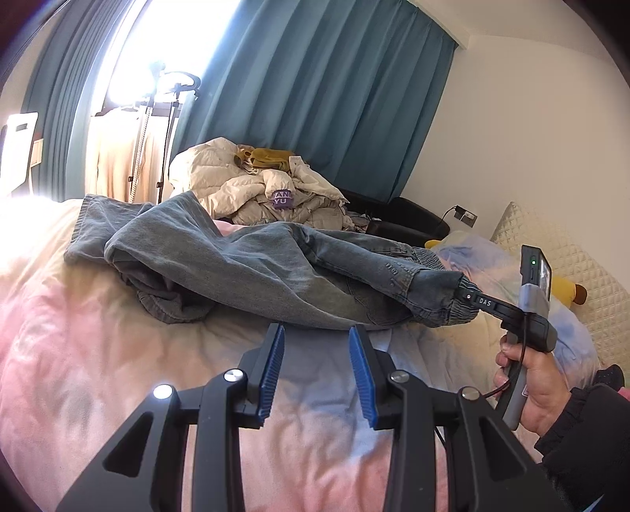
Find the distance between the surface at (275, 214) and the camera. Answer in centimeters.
100.5 cm
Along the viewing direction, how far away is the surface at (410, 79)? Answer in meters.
1.304 m
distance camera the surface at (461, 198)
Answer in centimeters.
137.2 cm
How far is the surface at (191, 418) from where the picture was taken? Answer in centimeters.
6.5 cm
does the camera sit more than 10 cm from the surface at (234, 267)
yes
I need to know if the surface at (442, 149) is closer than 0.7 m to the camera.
no
